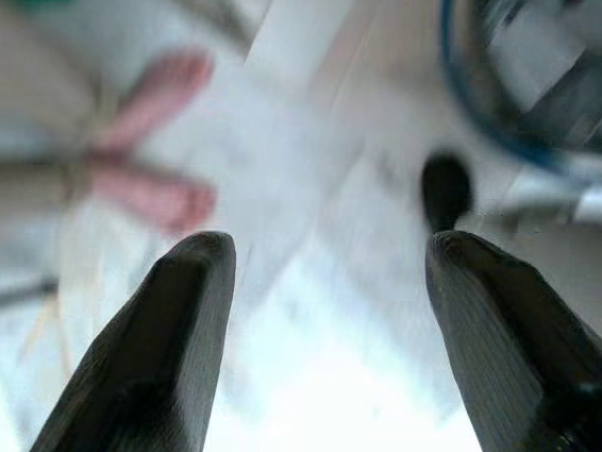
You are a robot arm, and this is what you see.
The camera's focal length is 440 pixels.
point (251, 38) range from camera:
65.5 cm
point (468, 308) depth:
7.9 cm
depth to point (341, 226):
64.7 cm
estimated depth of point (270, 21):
64.5 cm
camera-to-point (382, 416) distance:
65.6 cm
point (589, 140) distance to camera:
45.3 cm
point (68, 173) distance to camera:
60.6 cm
